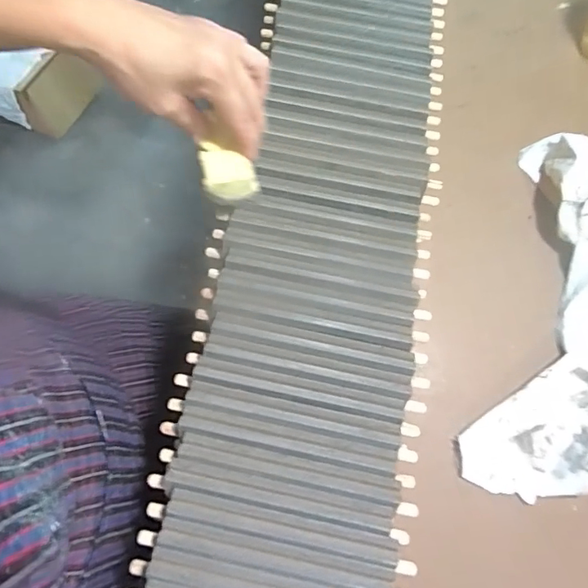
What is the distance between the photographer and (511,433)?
1.400 ft

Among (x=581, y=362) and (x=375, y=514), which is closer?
(x=375, y=514)

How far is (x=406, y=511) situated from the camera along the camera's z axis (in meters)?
0.345

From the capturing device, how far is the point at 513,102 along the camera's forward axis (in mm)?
535

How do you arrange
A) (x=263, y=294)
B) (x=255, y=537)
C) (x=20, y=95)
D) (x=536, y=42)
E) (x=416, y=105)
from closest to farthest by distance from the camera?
(x=255, y=537), (x=263, y=294), (x=416, y=105), (x=536, y=42), (x=20, y=95)

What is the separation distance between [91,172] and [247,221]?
56.27 inches

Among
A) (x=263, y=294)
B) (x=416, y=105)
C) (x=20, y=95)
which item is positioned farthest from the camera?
(x=20, y=95)

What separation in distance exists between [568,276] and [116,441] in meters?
0.446

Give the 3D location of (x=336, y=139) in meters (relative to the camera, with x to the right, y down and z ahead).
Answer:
(0.038, -0.138, 0.400)

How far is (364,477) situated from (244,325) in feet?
0.443

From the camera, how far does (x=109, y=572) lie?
394 mm

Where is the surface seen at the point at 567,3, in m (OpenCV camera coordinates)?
(0.364, -0.387, 0.571)

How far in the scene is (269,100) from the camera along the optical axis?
1.325ft

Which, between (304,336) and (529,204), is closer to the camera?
(304,336)

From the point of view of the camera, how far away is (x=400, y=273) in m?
0.367

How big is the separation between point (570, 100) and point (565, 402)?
14.17 inches

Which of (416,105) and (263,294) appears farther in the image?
(416,105)

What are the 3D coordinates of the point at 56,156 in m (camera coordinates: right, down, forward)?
(-0.826, -0.489, 1.624)

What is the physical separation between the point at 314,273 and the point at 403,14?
284 millimetres

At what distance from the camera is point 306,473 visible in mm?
336

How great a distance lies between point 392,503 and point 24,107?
1.581 m

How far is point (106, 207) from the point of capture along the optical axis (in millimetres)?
1552

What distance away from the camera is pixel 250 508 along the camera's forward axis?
0.331 m
